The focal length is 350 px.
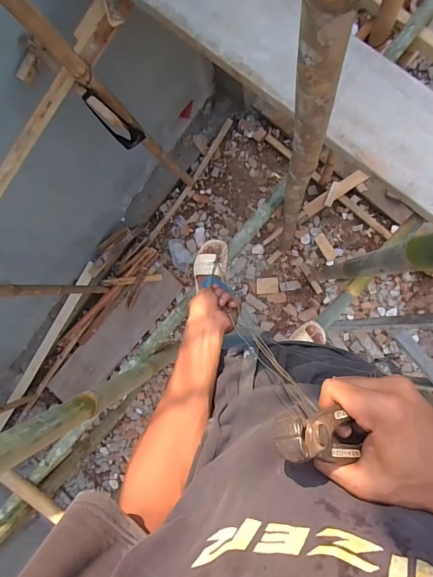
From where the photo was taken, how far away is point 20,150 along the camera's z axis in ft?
4.82

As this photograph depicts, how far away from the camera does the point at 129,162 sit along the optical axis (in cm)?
260.3

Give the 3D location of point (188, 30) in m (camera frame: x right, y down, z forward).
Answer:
(-0.093, -0.857, 1.174)

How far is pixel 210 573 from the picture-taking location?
0.18 metres

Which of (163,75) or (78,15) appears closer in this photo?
(78,15)

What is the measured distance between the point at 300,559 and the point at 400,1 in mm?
1515

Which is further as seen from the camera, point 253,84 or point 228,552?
point 253,84

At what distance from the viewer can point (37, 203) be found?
83.77 inches

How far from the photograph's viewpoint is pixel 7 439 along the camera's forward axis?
624 millimetres

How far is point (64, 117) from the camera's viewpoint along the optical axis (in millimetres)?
1871

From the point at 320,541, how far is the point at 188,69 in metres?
2.88

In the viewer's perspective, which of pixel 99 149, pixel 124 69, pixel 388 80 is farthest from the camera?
pixel 99 149

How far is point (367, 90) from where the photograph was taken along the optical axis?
3.672 ft

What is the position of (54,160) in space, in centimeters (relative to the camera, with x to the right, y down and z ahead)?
(-92.3, -72.7, 201.6)

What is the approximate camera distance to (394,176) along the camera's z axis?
3.730 ft

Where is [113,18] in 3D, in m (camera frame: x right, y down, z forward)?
(-0.380, -1.003, 1.314)

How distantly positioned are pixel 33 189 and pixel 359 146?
5.718 feet

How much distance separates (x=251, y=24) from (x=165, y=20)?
0.29m

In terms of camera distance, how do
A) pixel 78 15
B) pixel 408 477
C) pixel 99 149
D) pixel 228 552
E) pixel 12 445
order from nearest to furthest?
pixel 228 552
pixel 408 477
pixel 12 445
pixel 78 15
pixel 99 149

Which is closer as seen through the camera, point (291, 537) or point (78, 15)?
point (291, 537)

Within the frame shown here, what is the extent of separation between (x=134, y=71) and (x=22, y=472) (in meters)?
2.13

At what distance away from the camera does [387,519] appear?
230mm

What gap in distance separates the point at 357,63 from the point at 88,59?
3.238ft
